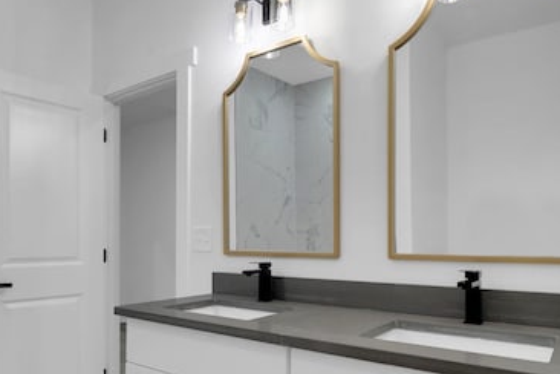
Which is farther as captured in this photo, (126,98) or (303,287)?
(126,98)

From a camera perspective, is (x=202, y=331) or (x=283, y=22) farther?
(x=283, y=22)

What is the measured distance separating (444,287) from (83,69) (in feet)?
8.26

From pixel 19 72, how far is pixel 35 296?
49.0 inches

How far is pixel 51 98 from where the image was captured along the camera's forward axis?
2.66m

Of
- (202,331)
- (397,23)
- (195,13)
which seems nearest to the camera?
(202,331)

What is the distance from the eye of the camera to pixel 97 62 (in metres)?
3.04

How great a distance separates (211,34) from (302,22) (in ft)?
1.75

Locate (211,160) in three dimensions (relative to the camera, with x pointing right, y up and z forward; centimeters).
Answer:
(-33, 12, 234)

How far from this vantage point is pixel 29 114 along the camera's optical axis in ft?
8.43

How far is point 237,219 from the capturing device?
2.20 meters

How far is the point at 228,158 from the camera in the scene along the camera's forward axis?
226 centimetres

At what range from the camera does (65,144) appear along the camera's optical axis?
2.71 metres

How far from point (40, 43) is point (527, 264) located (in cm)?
273

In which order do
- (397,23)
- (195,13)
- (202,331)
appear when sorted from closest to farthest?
(202,331), (397,23), (195,13)

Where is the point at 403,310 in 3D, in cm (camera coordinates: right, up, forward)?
(42, -43, 165)

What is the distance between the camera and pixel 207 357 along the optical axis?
4.79 feet

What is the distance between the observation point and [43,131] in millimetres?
2617

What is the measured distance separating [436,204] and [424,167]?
14 cm

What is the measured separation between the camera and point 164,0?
265cm

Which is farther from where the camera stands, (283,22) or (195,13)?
(195,13)

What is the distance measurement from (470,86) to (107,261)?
2.21 meters

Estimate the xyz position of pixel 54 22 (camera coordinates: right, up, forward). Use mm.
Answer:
(-1334, 958, 2897)
